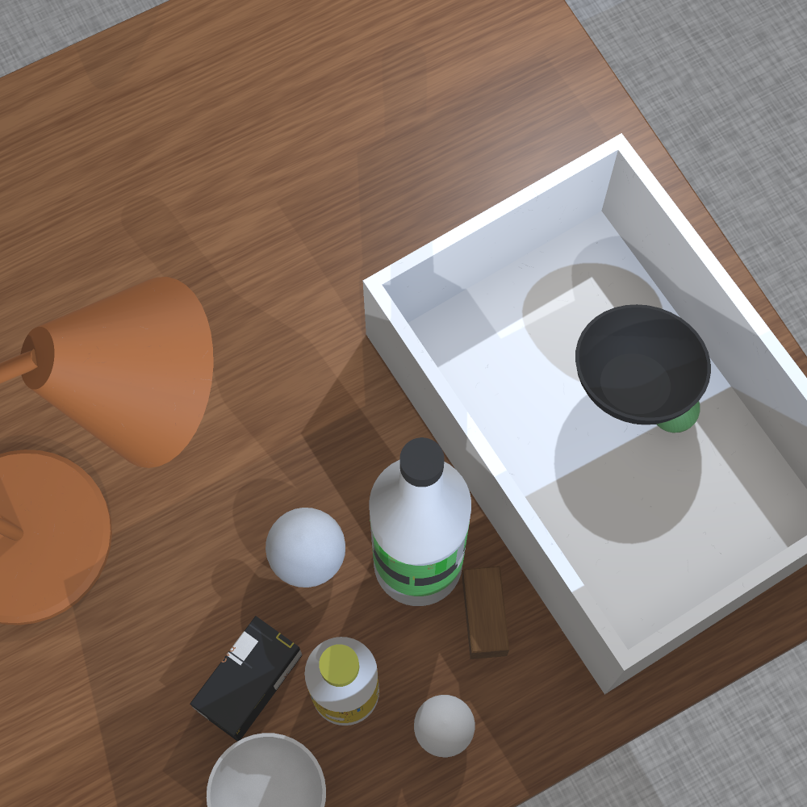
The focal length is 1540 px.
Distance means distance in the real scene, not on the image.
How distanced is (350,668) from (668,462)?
0.362m

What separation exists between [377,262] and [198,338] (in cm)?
44.2

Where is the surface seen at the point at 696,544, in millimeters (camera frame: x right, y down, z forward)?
(252, 121, 1320)

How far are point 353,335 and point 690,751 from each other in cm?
107.1

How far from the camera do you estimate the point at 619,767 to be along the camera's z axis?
217.6 centimetres

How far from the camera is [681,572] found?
131.2 cm

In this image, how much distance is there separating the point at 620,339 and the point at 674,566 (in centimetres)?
20.1

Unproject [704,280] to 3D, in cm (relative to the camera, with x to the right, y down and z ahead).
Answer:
(25.4, -10.4, 129.5)

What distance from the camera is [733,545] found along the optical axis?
4.329ft

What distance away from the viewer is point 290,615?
1303 millimetres

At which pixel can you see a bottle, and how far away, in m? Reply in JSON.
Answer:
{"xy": [419, 524], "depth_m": 1.104}

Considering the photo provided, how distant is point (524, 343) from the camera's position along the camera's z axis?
138.1 cm

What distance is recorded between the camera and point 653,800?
7.090ft

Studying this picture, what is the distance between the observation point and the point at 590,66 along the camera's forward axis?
1478 mm

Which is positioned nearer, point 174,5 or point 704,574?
point 704,574

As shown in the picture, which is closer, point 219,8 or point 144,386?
point 144,386

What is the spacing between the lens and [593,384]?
1.314m

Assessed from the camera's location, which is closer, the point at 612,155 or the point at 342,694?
the point at 342,694
